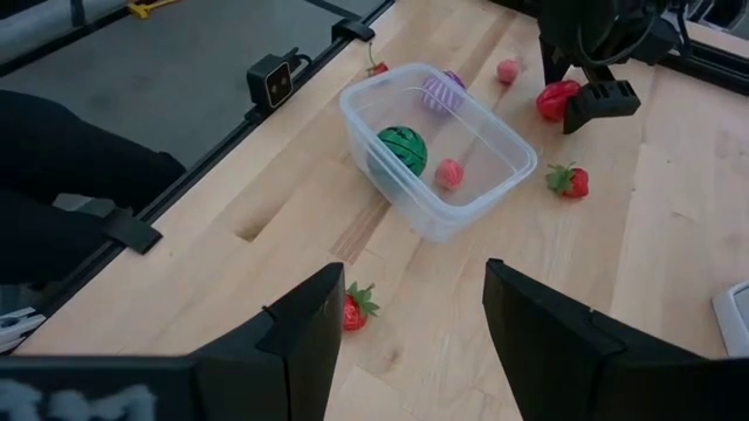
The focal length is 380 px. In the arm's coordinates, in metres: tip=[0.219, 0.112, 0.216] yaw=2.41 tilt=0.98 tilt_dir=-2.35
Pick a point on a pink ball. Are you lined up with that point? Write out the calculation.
Pink ball: pixel (448, 176)
Spot straight below the gripper: (367, 401)
Offset right in the image ≈ 0.081 m
Offset up in the image ≈ 0.211 m
Image right, in the arm's axes = (cos(yaw), sin(yaw)) = (cos(2.41), sin(2.41)) = (-0.744, 0.668)
Image up, in the arm's axes = (-sin(yaw), cos(yaw)) = (-0.668, -0.744)
Move = offset right * image right + offset up * image up = 0.081 * (-0.744, 0.668) + 0.211 * (-0.668, -0.744) = (-0.201, -0.103) m
Goal = tip + move = (0.219, 0.112) + (-0.201, -0.103) = (0.018, 0.009) m
Length of the move = sqrt((-0.201)^2 + (-0.103)^2) = 0.226 m
Lined up (within 0.02 m)? 0.226 >= 0.02, so no
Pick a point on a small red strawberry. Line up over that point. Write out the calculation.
Small red strawberry: pixel (565, 179)
Spot straight below the gripper: (367, 401)
Offset right in the image ≈ 0.214 m
Offset up in the image ≈ 0.221 m
Image right, in the arm's axes = (cos(yaw), sin(yaw)) = (cos(2.41), sin(2.41)) = (-0.744, 0.668)
Image up, in the arm's axes = (-sin(yaw), cos(yaw)) = (-0.668, -0.744)
Move = offset right * image right + offset up * image up = 0.214 * (-0.744, 0.668) + 0.221 * (-0.668, -0.744) = (-0.307, -0.021) m
Goal = tip + move = (0.219, 0.112) + (-0.307, -0.021) = (-0.088, 0.091) m
Length of the move = sqrt((-0.307)^2 + (-0.021)^2) = 0.308 m
Lined up before moving (within 0.02 m)? 0.308 >= 0.02, so no
